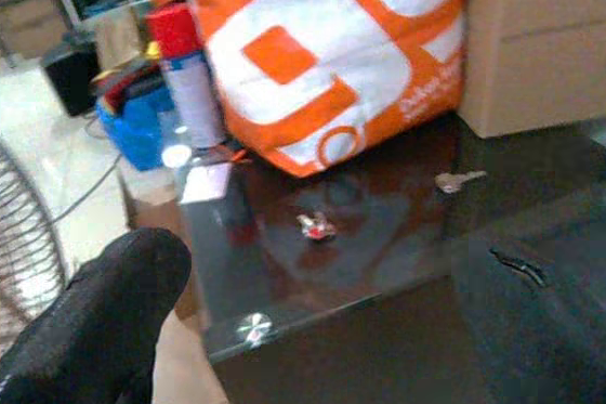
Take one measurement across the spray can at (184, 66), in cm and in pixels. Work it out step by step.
Physical size ≈ 19.1 cm
Edge pixels: (165, 5), (211, 147)
Size in pixels = √((211 − 165)² + (147 − 5)²) = 149 px
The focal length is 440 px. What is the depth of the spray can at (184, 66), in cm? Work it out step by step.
Distance = focal length × physical size / size in pixels = 440 × 19.1 / 149 = 56.4 cm
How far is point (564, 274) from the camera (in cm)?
7.4
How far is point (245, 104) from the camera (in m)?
0.492
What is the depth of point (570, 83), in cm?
48.4
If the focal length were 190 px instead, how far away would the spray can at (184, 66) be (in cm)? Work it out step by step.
Distance = focal length × physical size / size in pixels = 190 × 19.1 / 149 = 24.4 cm
